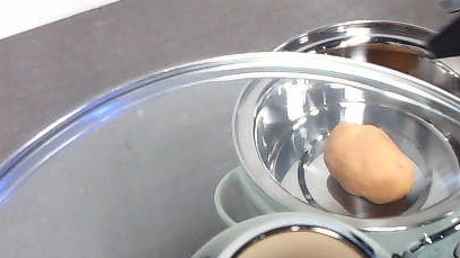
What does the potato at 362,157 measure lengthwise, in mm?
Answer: 90 mm
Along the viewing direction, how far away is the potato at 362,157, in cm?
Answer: 45.2 cm
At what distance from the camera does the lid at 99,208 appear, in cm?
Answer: 57.3 cm
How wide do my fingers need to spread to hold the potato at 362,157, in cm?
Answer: 6.1 cm
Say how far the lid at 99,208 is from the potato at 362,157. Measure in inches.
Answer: 12.1 in
